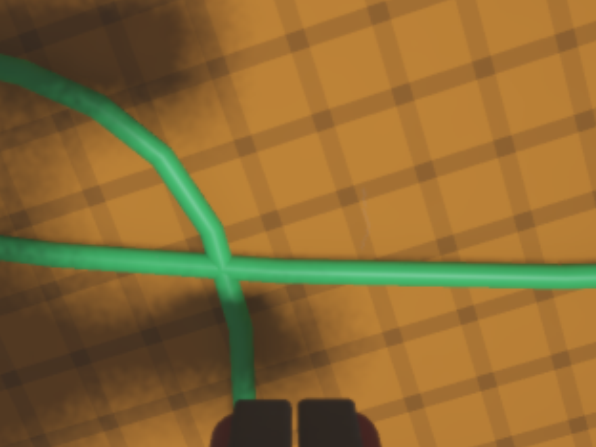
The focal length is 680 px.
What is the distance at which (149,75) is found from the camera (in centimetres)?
14.6

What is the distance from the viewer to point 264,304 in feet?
0.53

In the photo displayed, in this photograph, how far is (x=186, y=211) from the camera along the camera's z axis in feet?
0.49

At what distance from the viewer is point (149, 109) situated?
14.8 cm

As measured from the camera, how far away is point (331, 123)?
0.490 ft

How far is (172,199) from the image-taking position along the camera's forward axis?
0.15 meters

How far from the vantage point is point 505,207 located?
0.511ft

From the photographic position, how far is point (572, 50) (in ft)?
0.48

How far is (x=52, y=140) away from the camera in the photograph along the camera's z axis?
14.9 centimetres
